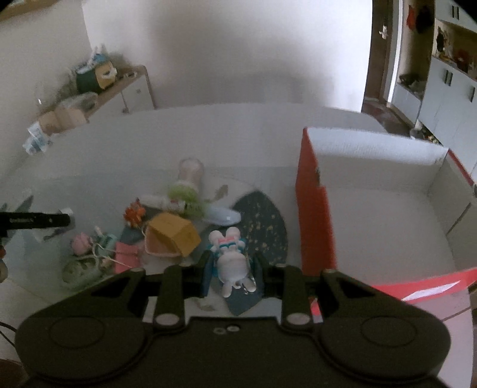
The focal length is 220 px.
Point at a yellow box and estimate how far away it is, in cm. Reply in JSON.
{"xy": [174, 233], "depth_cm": 24.5}
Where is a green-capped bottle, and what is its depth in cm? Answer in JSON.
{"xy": [186, 185], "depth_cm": 31.7}
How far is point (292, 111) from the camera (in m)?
0.530
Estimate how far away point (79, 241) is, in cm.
27.2
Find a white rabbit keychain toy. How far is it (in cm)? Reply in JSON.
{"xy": [232, 257], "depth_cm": 12.8}
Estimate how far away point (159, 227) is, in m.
0.261
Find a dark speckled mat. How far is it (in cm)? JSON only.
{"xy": [262, 227], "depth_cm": 30.3}
